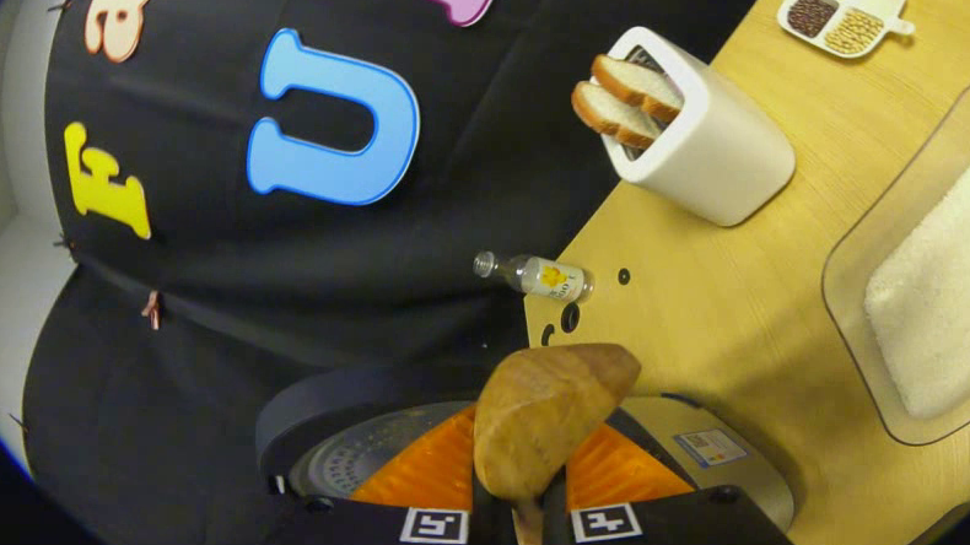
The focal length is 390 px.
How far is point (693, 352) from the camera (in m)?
0.384
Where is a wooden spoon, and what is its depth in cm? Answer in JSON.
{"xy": [524, 405], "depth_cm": 8.2}
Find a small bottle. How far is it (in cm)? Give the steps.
Position in the image: (540, 276)
Opposite edges: (474, 263), (591, 288)
Span in the image = √((591 - 474)² + (288 - 263)²) = 120 px
Actual span ≈ 19.2 cm
Distance from the camera = focal length · actual span / span in the image = 390 · 19.2 / 120 = 62.4 cm
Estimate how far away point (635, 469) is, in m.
0.082
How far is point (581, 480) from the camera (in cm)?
8.0
